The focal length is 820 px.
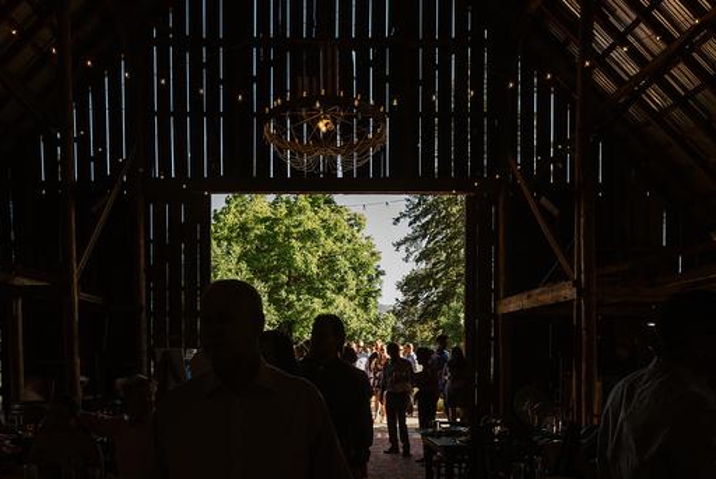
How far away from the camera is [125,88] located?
14.8m

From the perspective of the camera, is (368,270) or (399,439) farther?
(368,270)

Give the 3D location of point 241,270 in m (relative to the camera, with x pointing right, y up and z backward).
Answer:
(-4.08, -1.07, -28.35)

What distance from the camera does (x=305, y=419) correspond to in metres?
2.32

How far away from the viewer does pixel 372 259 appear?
30.5 metres

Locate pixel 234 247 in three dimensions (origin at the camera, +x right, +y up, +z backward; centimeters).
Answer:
(-435, -30, -2852)

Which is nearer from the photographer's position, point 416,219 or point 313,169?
point 313,169

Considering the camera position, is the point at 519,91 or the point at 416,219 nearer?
the point at 519,91

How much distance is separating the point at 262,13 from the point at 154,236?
15.0ft

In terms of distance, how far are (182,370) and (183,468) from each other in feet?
25.0

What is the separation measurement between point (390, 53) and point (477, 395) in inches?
256

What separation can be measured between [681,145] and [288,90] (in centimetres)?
690

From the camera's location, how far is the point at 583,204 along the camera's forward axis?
427 inches

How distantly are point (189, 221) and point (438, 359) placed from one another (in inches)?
204

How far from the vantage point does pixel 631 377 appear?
2.56 meters

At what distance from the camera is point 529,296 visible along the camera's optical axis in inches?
495

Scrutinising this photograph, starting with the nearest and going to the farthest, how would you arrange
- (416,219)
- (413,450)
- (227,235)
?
(413,450), (227,235), (416,219)

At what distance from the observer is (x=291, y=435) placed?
7.49 feet

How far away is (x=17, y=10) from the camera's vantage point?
41.7 ft

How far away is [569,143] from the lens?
48.8 ft

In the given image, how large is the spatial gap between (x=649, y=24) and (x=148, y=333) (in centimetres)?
976

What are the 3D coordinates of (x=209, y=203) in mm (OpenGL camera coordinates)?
(-2750, 670, -15001)

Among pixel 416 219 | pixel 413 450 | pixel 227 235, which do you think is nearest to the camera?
pixel 413 450
